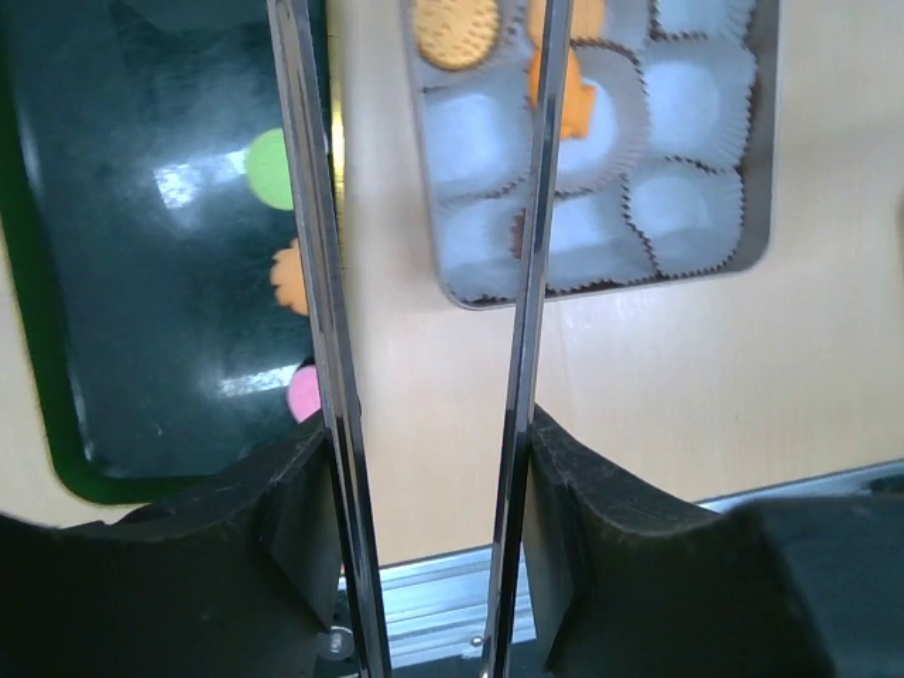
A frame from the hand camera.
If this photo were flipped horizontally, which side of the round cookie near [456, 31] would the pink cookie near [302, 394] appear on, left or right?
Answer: Right
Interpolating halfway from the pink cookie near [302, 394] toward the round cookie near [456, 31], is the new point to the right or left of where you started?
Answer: Right
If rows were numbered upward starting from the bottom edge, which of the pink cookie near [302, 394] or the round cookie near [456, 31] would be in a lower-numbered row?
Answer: The pink cookie
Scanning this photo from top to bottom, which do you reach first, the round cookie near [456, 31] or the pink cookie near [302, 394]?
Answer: The round cookie
